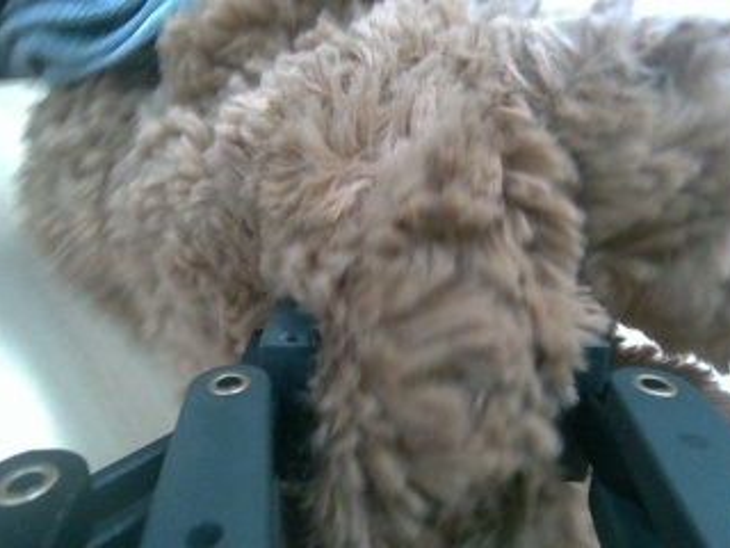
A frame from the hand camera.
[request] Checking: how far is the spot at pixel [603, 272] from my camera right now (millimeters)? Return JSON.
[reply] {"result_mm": 85}
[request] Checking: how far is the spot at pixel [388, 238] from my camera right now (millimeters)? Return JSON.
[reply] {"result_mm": 79}
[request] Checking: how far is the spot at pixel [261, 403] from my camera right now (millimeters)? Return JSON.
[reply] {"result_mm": 68}
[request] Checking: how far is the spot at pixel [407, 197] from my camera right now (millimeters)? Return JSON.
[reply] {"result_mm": 80}
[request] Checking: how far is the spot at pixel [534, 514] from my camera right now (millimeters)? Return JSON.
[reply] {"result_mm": 76}
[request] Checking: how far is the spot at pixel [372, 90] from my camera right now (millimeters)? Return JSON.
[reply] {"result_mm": 89}
